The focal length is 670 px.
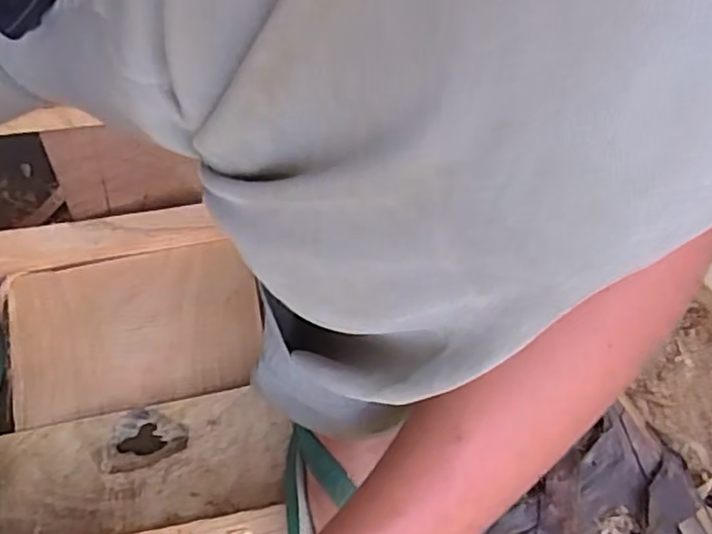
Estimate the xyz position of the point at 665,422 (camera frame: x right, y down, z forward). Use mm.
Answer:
(241, 121, 517)

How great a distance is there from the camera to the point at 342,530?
29.2 cm

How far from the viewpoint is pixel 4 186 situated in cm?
61.3

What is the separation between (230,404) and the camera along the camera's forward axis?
50.3cm

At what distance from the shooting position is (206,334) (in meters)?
0.536

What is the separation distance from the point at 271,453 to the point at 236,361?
0.082m

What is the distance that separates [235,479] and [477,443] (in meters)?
0.251

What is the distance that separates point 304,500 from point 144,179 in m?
0.301

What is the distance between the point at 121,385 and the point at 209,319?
0.273ft

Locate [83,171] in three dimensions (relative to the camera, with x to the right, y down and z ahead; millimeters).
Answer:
(-230, -80, 574)

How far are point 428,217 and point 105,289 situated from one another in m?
0.472

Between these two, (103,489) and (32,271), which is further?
(32,271)

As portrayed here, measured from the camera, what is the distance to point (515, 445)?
0.942 ft

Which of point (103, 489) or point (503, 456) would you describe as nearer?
point (503, 456)

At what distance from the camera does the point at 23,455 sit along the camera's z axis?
487mm

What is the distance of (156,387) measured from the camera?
20.41 inches

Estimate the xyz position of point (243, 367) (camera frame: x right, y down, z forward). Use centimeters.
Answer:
(-8.8, 7.9, 52.6)

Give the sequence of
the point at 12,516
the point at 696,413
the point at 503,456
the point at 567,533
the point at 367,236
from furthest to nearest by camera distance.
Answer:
the point at 696,413
the point at 12,516
the point at 567,533
the point at 503,456
the point at 367,236

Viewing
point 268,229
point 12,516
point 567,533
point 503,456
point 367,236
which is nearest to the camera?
point 367,236

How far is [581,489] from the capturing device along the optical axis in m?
0.445

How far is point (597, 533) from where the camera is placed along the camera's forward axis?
0.432m

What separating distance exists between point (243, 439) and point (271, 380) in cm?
15.8

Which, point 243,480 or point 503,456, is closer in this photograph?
point 503,456
